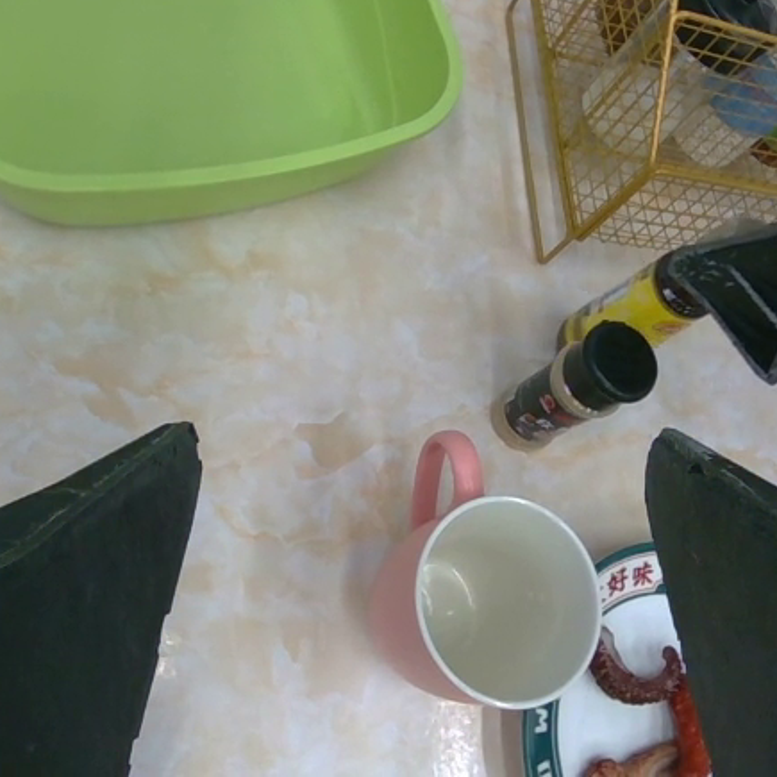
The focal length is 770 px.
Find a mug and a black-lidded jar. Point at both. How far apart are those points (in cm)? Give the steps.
Mug: at (483, 597), depth ≈ 38.1 cm
Black-lidded jar: at (599, 375), depth ≈ 35.9 cm
Offset across the image ≈ 12.2 cm
Depth offset = 38.1 - 35.9 = 2.2 cm
Total distance = sqrt(offset across the image^2 + depth offset^2) = sqrt(12.2^2 + 2.2^2) = 12.4 cm
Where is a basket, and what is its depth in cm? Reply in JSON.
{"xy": [672, 197], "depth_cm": 56.5}
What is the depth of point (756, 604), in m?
0.100
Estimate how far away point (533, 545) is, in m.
0.339
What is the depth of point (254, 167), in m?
0.363
